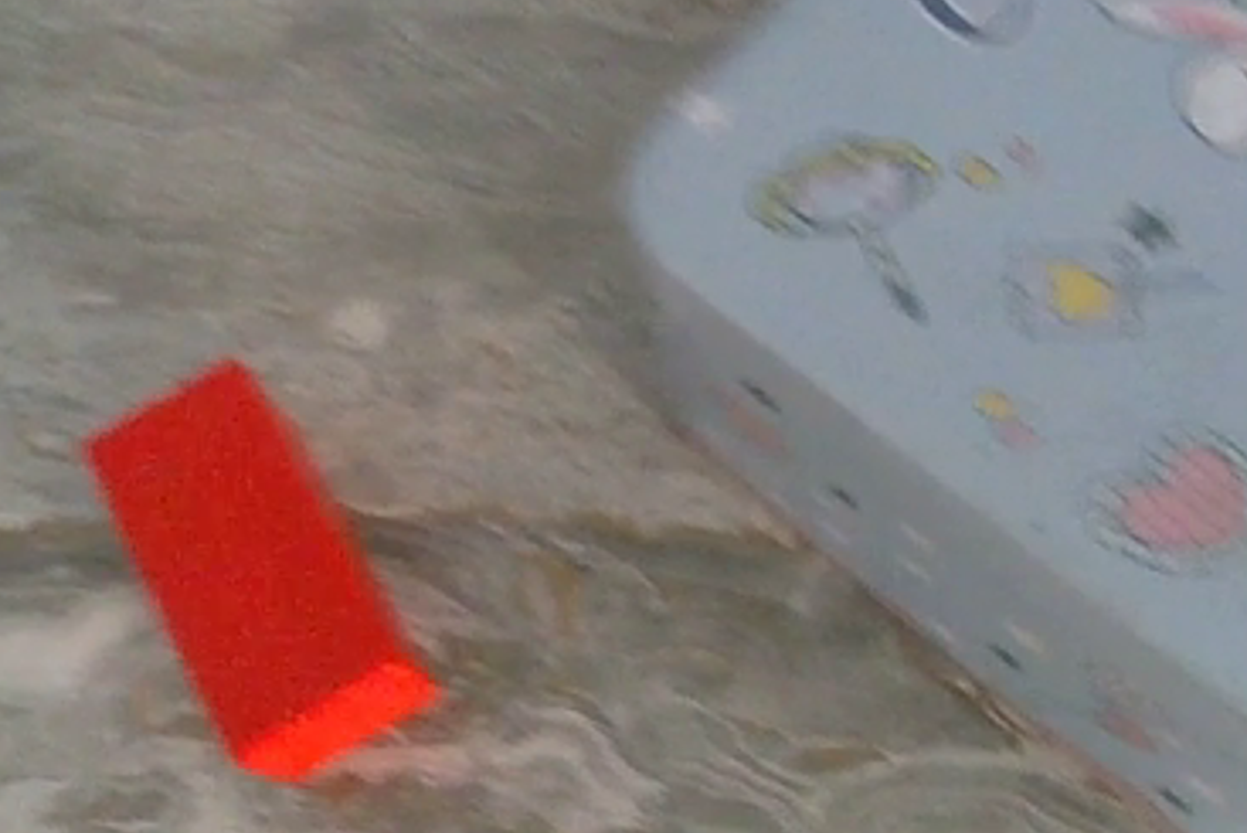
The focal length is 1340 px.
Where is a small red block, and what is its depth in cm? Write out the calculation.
Pixel: (259, 576)
Opposite edges: (159, 400), (351, 752)
Span in the image = sqrt((351 - 159)^2 + (752 - 400)^2) = 401 px
Physical span: about 6.4 cm
Depth = focal length * physical span / span in the image = 1340 * 6.4 / 401 = 21.4 cm
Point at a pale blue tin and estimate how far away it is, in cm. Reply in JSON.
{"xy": [1204, 270], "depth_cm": 16.1}
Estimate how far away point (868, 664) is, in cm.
22.0
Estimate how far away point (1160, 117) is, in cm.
16.8
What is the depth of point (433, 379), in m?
0.243
